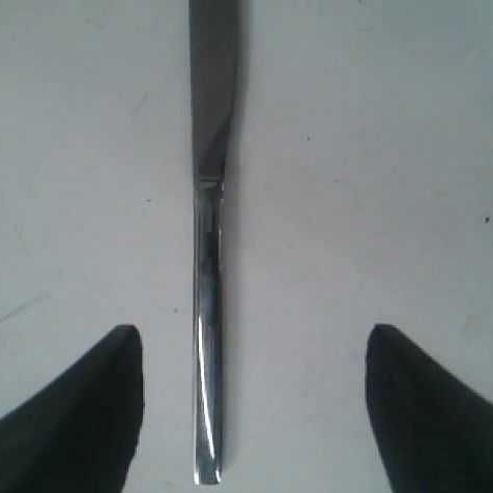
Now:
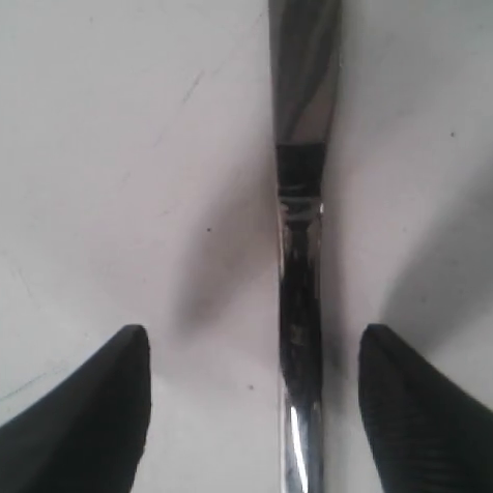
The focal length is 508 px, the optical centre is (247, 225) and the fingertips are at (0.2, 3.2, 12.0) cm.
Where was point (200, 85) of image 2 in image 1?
[147, 101]
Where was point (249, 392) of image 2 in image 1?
[173, 313]
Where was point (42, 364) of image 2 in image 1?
[32, 292]
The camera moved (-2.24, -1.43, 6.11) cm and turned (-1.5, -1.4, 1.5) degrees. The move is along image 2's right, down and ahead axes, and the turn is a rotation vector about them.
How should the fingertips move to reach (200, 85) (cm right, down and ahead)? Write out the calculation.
Same point in image 1: (147, 101)
Lens distortion: small
With the camera's turn undone = (147, 101) rotated by (1.5, 1.4, -1.5) degrees = (156, 90)
Disparity in x = 156 - 200 = -44 px
Pixels from centre = 156 - 247 = -91 px
Depth = (focal length * move right - pixels from centre * move ahead) / disparity = (508 * (-2.24) - (-91) * 6.11) / (-44) = (-1137.92 - (-556.01)) / (-44) = -581.91 / (-44) = 13.2 cm
Right of the camera = (x - centre x) * depth / focal length = (200 - 247) * 13.2 / 508 = -1.2 cm
Down from the camera = (y - centre y) * depth / focal length = (85 - 225) * 13.2 / 508 = -3.6 cm
From the fingertips = (right, down, depth) - fingertips = (-1.2, -3.6, 13.2) - (0.2, 3.2, 12.0) = (-1.4, -6.8, 1.2) cm
Is that point where the fingertips would close? no
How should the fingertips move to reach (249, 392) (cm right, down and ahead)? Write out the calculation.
Same point in image 1: (173, 313)
Lens distortion: small
With the camera's turn undone = (173, 313) rotated by (1.5, 1.4, -1.5) degrees = (188, 301)
Disparity in y = 301 - 392 = -91 px
Pixels from centre = 301 - 225 = 76 px
Depth = (focal length * move down - pixels from centre * move ahead) / disparity = (508 * (-1.43) - 76 * 6.11) / (-91) = (-726.44 - 464.36) / (-91) = -1190.8 / (-91) = 13.1 cm
Right of the camera = (x - centre x) * depth / focal length = (249 - 247) * 13.1 / 508 = 0.1 cm
Down from the camera = (y - centre y) * depth / focal length = (392 - 225) * 13.1 / 508 = 4.3 cm
From the fingertips = (right, down, depth) - fingertips = (0.1, 4.3, 13.1) - (0.2, 3.2, 12.0) = (-0.1, 1.1, 1.1) cm
Is that point where the fingertips would close? maybe
